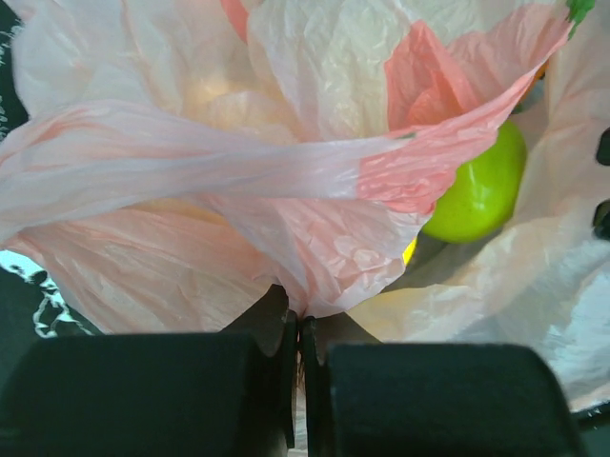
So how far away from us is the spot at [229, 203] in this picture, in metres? Somewhere near 0.119 metres.
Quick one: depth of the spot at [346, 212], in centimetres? Depth: 11.4 centimetres.
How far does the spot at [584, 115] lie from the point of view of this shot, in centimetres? Maybe 17.2 centimetres.
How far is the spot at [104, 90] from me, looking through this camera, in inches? That's 7.1 inches.
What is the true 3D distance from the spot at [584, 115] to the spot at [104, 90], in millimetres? Straight line: 229 millimetres.
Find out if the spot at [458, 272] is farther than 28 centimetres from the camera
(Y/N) N.
